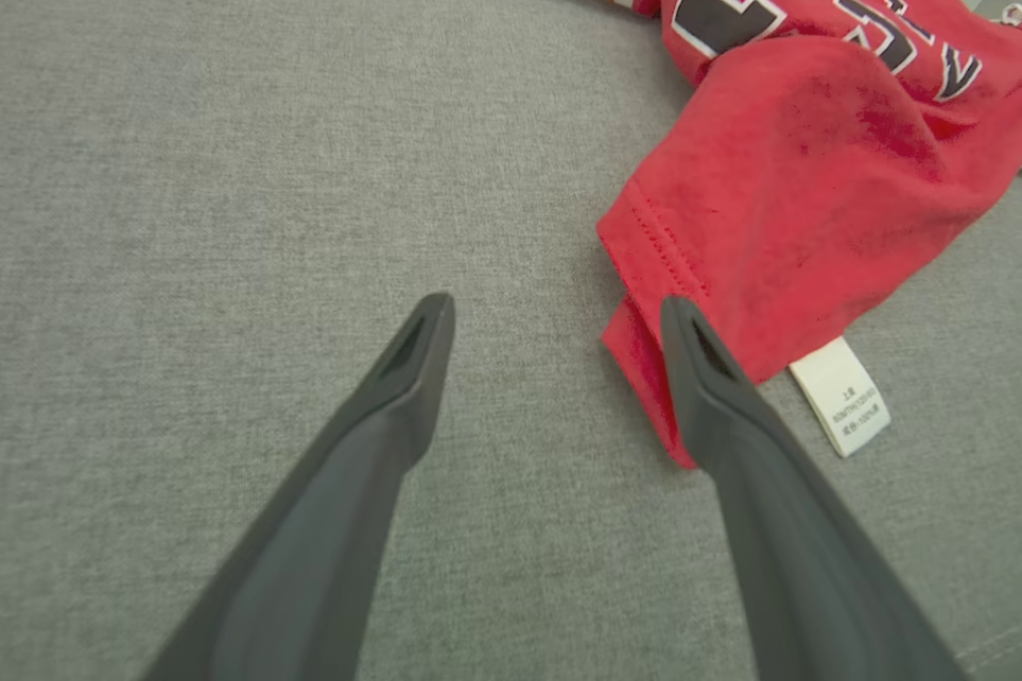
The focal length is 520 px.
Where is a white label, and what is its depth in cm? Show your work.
Position in the image: (844, 396)
Opposite edges: (816, 350), (869, 442)
Apparent size = √((869 − 816)² + (442 − 350)²) = 106 px
Real size ≈ 3.1 cm
Distance from the camera = focal length × real size ÷ apparent size = 520 × 3.1 ÷ 106 = 15.2 cm
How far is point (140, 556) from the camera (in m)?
0.102
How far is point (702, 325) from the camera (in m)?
0.093
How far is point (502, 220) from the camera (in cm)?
16.8
